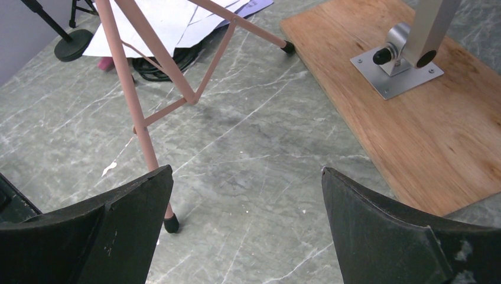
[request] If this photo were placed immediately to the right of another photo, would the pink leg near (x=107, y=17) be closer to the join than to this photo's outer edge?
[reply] yes
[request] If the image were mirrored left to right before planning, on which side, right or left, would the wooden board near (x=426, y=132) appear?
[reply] left
